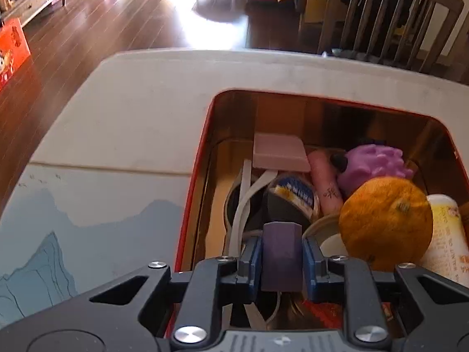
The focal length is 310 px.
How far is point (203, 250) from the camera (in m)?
0.192
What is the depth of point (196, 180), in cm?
16.4
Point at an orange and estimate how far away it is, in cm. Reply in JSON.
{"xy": [386, 220], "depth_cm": 14.1}
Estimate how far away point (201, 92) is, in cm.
29.4
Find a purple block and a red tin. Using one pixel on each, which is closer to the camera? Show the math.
Purple block: at (280, 254), depth ≈ 14.0 cm
Red tin: at (435, 153), depth ≈ 22.7 cm
Comparison: 14.0 < 22.7
Closer to the camera: purple block
